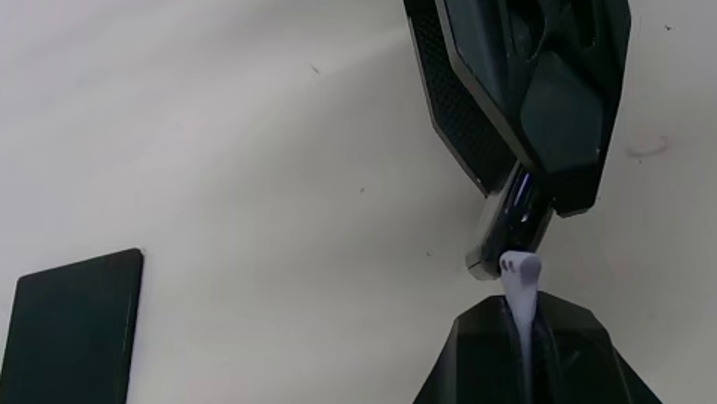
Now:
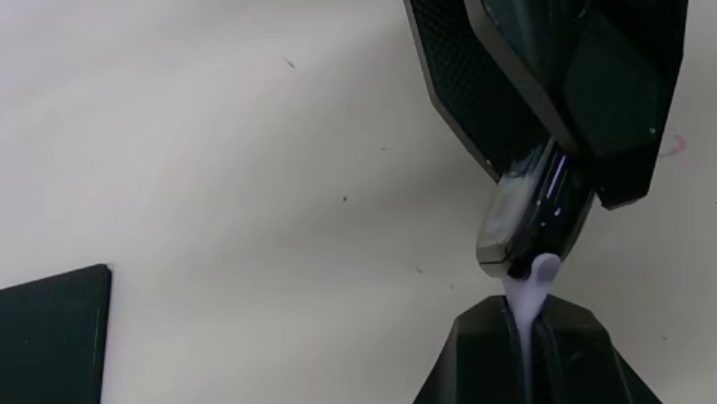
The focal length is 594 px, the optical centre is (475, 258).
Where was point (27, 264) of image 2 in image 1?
[64, 251]
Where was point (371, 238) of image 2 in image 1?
[382, 233]
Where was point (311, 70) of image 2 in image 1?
[331, 78]
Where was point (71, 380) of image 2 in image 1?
[102, 357]
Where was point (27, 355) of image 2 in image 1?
[63, 333]
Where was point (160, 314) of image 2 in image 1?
[186, 298]
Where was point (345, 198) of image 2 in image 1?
[360, 195]
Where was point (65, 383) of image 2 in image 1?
[97, 360]
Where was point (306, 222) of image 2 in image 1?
[323, 217]
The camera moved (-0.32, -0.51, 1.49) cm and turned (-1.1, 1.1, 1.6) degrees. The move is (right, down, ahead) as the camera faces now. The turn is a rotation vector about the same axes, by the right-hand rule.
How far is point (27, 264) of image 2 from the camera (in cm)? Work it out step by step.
In image 1: (64, 251)
Lens distortion: too large to triangulate
Estimated depth ~ 22.9 cm
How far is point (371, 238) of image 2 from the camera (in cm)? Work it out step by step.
In image 1: (382, 233)
Lens distortion: small
Without the rotation = (382, 233) rotated by (1.1, -1.1, -1.6) degrees = (369, 224)
Disparity in y = 224 - 238 = -14 px
Pixels from centre = 224 - 258 = -34 px
Depth = (focal length * move down - pixels from centre * move ahead) / disparity = (594 * (-0.51) - (-34) * 1.49) / (-14) = (-302.94 - (-50.66)) / (-14) = -252.28 / (-14) = 18.0 cm
